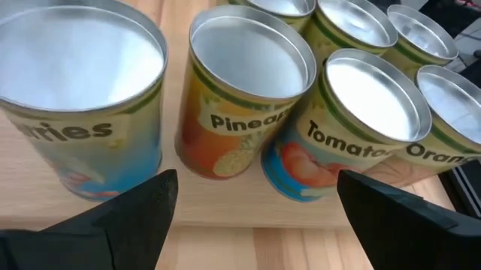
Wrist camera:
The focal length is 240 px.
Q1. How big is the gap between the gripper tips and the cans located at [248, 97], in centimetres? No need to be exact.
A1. 4 centimetres in a straight line.

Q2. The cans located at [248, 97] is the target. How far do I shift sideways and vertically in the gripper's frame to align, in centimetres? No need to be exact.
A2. Go 1 centimetre left and 3 centimetres up.

